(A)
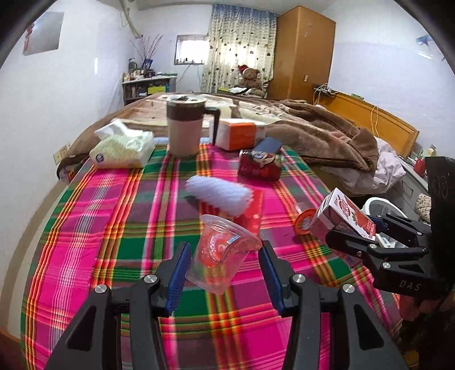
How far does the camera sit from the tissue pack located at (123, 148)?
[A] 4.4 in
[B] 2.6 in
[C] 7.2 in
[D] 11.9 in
D

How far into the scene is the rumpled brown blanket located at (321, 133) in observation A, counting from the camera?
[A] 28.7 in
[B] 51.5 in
A

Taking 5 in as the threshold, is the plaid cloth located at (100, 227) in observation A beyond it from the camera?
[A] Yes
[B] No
A

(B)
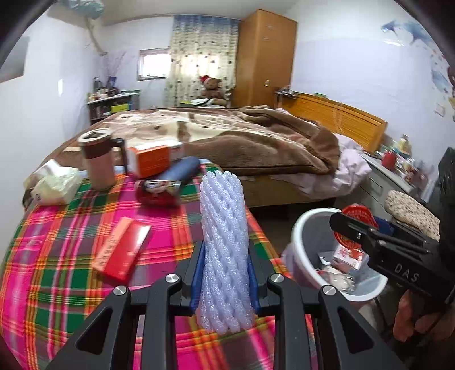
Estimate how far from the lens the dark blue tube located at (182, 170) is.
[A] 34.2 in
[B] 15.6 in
B

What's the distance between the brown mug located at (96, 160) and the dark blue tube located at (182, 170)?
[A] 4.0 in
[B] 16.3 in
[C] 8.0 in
C

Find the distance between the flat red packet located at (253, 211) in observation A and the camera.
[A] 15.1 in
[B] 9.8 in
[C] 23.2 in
B

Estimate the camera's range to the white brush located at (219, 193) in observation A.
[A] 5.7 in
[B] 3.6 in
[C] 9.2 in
C

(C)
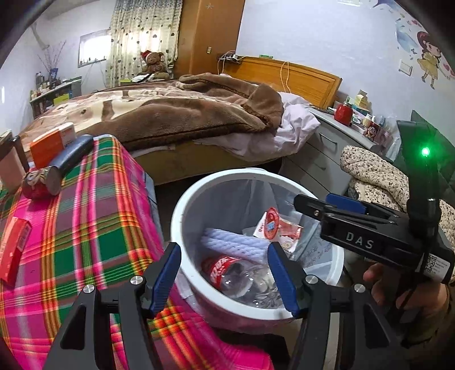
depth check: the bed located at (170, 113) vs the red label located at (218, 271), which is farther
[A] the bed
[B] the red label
A

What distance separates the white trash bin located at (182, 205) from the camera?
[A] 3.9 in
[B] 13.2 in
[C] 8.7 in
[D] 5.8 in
C

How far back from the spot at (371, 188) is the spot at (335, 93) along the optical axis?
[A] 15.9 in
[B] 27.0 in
A

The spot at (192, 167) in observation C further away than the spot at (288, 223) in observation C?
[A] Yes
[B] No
A

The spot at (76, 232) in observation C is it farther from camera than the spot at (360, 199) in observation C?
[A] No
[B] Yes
A

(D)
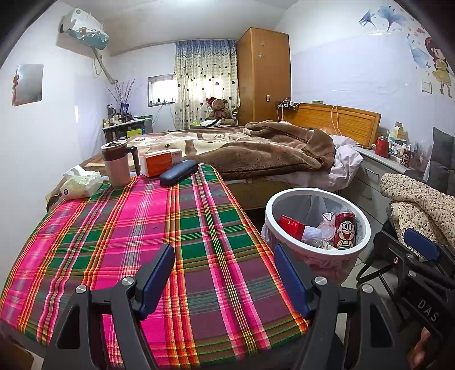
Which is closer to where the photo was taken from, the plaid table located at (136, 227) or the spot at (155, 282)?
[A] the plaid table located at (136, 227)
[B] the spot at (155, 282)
B

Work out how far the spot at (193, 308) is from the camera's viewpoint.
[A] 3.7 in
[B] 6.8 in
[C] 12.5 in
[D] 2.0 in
B

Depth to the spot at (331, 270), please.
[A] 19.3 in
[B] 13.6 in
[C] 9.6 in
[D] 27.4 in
C

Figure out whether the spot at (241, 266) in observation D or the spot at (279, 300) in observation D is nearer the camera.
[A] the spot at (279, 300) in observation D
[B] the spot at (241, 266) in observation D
A

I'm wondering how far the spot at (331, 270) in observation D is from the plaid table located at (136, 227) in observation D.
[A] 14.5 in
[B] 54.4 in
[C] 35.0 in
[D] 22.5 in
A

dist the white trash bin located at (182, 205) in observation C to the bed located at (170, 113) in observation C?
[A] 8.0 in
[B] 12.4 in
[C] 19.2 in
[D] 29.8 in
C

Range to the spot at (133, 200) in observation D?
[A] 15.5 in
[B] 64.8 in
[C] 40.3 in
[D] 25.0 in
A

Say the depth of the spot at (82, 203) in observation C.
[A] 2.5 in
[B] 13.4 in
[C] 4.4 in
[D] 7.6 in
D

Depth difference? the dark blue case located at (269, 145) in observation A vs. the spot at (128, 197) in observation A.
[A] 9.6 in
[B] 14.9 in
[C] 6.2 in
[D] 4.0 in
C

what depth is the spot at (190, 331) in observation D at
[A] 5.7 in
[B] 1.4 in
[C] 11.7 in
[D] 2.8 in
A

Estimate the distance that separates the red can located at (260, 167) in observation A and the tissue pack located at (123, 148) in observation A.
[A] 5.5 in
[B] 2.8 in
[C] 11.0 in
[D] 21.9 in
C

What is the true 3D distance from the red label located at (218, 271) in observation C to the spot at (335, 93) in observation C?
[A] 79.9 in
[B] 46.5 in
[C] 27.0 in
B

